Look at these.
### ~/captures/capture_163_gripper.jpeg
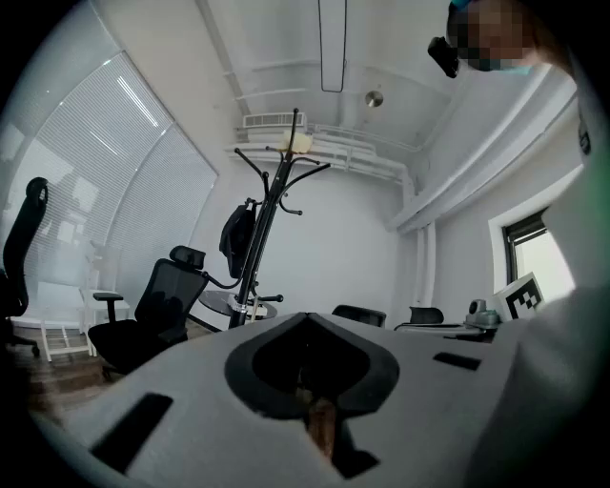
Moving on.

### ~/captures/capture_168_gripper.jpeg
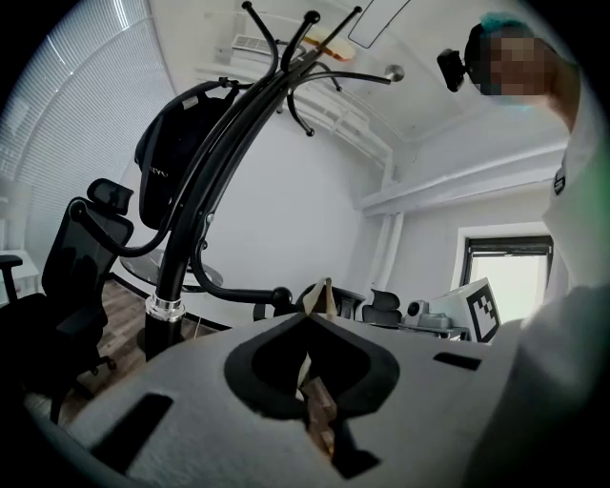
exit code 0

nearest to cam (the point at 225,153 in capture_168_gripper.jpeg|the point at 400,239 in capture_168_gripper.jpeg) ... The point at 225,153 in capture_168_gripper.jpeg
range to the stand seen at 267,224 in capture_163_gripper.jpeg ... 0.47m
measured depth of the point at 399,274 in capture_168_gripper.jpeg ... 1.34m
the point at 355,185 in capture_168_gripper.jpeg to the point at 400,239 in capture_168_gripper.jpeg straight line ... 0.96m
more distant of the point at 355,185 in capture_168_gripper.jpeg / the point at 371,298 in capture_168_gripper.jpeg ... The point at 355,185 in capture_168_gripper.jpeg
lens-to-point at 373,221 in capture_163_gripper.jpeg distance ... 1.91m
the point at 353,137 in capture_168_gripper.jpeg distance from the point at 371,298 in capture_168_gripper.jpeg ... 1.86m
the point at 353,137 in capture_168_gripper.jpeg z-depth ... 1.55m
